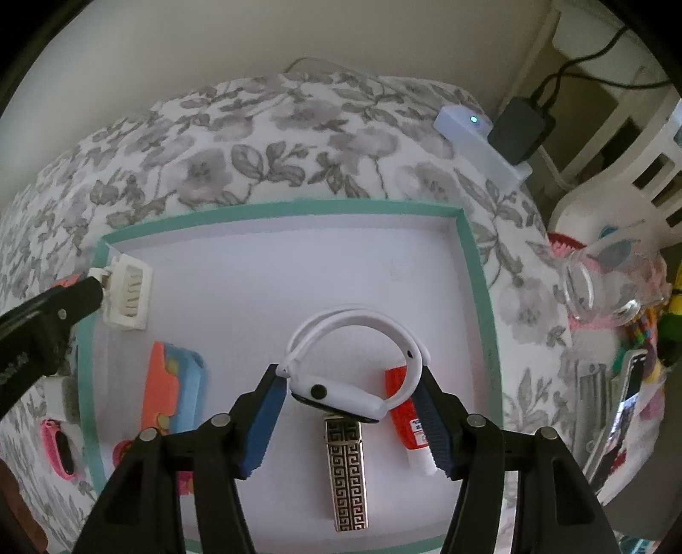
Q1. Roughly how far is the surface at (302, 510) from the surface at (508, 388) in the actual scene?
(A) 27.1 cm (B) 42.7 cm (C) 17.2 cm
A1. (C) 17.2 cm

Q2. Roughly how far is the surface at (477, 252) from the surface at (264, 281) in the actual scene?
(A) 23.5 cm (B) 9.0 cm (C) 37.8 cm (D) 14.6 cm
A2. (D) 14.6 cm

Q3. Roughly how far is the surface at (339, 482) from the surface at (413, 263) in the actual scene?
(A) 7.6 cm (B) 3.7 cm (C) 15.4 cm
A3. (C) 15.4 cm

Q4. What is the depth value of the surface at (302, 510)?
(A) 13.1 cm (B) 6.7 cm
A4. (A) 13.1 cm

